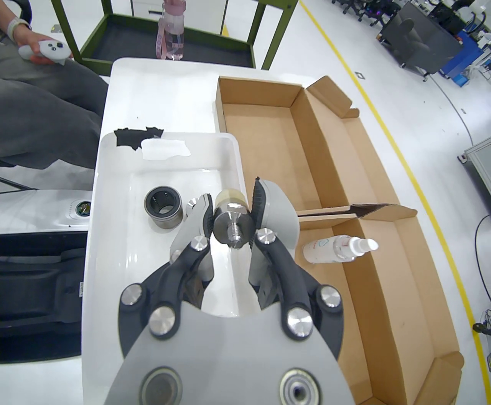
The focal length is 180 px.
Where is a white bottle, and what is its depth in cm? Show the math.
Location: (341, 248)
Endpoints: (340, 235), (341, 262)
Size in pixels = sqrt((341 - 340)**2 + (262 - 235)**2) = 27 px
Real size ~ 4.0 cm
Depth = focal length * real size / size in pixels = 180 * 4.0 / 27 = 26.7 cm
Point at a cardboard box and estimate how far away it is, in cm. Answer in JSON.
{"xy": [305, 141], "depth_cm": 44.2}
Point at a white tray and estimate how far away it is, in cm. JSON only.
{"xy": [127, 246], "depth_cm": 29.3}
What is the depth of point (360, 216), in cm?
32.6
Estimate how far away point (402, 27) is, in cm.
227.0
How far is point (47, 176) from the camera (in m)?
0.811
